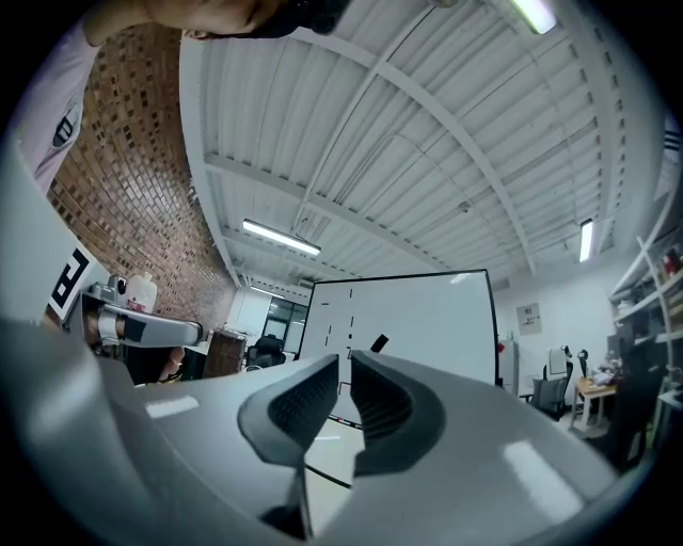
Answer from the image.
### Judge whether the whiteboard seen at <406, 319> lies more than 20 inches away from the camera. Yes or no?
Yes

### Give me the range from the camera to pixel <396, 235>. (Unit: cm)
238.1 centimeters

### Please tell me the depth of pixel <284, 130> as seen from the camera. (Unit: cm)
121.0 centimeters

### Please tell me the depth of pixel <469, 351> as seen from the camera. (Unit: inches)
23.8 inches

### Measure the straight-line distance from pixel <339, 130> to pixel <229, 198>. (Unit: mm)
2034 millimeters

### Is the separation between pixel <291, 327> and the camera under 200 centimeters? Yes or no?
No

